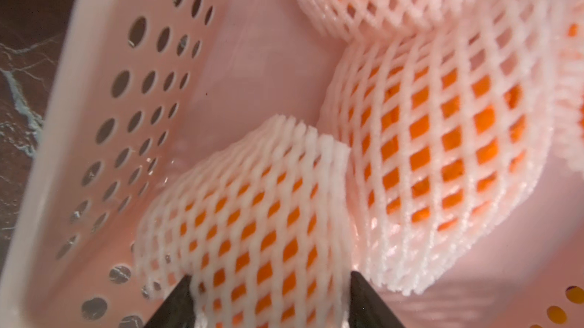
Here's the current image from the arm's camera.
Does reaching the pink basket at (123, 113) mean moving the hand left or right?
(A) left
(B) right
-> (A) left
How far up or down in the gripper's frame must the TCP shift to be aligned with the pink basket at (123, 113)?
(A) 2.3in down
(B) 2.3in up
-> (B) 2.3in up
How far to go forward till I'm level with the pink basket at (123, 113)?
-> 0.6in
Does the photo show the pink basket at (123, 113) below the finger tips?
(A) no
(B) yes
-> (A) no
